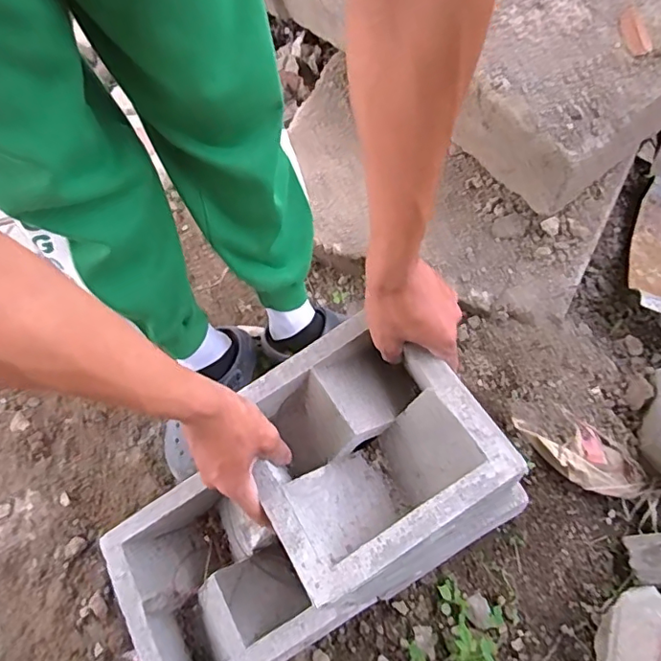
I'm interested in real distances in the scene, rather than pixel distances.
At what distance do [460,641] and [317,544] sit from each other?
1.229 feet

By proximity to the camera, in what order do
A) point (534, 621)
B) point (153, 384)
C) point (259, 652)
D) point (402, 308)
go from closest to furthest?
point (153, 384), point (402, 308), point (259, 652), point (534, 621)

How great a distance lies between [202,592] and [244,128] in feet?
1.63

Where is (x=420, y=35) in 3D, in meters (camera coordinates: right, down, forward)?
(0.046, -0.150, 0.276)

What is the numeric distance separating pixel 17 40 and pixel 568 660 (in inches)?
35.87

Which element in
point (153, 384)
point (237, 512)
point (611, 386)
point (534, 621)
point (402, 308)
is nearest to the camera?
point (153, 384)

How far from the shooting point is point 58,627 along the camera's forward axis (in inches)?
33.16

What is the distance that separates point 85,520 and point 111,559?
1.217 feet

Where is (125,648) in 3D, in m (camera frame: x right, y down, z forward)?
(-0.311, 0.483, 0.826)

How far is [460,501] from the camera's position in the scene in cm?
43.2

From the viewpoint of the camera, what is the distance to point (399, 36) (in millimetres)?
282

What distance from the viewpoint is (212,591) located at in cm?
55.5

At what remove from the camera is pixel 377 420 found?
0.50 m

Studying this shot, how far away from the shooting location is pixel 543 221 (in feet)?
2.75

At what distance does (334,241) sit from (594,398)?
1.556 feet

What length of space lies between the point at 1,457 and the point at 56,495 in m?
0.14

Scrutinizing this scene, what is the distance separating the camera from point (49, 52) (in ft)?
1.59

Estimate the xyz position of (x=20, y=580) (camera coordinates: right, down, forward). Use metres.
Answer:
(-0.498, 0.401, 0.874)

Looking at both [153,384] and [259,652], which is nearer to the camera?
[153,384]

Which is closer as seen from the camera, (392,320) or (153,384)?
(153,384)

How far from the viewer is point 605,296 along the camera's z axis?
2.917 feet

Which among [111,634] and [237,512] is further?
[111,634]

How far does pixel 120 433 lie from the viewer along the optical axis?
943 millimetres
